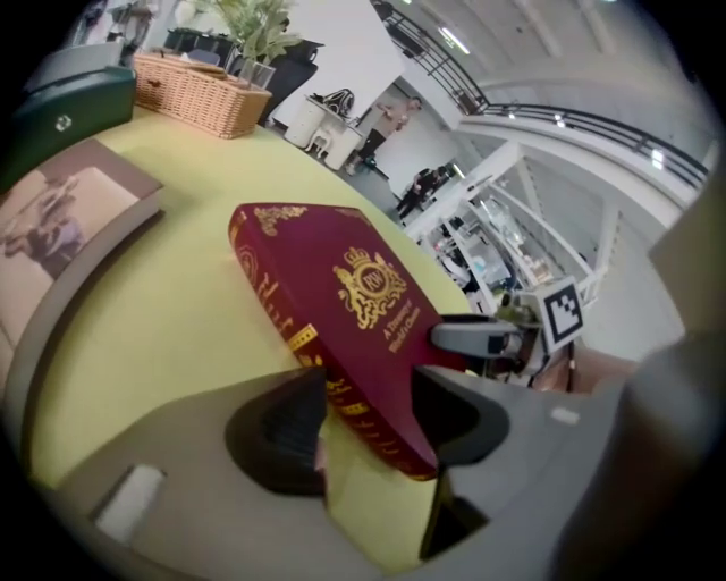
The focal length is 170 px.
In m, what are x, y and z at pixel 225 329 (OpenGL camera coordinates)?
(-0.101, -0.035, -0.101)

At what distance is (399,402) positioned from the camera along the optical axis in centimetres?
10.5

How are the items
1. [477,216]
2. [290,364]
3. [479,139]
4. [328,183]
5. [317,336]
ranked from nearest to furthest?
[317,336], [290,364], [328,183], [477,216], [479,139]

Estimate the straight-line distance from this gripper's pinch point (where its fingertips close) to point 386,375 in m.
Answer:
0.014

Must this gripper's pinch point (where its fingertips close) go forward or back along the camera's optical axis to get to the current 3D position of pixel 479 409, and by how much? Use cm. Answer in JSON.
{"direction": "back", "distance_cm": 6.9}

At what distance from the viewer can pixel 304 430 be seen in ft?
0.199

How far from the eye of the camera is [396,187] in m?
5.045

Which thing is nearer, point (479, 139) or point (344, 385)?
point (344, 385)

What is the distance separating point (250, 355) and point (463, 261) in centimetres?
228.9

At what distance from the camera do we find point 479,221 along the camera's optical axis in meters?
1.946

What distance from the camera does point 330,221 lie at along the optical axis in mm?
169

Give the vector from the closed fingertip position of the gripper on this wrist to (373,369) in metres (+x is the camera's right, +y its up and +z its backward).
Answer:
(-0.001, -0.012, -0.009)

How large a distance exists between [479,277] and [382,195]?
9.186ft

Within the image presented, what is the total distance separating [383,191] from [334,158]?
1.790m

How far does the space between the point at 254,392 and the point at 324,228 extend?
140mm

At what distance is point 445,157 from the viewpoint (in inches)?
163.05

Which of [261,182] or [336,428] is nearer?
[336,428]

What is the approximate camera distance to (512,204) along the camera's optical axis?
1.564m

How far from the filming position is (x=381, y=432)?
0.316ft

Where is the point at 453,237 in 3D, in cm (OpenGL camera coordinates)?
(121.0, 60.8, -214.5)

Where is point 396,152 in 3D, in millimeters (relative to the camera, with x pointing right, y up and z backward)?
(918, 3751, -4201)

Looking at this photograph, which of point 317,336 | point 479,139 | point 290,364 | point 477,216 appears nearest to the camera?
point 317,336

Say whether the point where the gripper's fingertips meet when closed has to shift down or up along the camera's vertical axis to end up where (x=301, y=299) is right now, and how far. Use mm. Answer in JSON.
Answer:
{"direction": "up", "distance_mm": 43}

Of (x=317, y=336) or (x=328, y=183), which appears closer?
(x=317, y=336)

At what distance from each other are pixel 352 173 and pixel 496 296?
314.6cm

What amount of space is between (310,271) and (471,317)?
0.762 feet

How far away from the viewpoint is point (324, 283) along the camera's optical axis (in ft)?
0.403
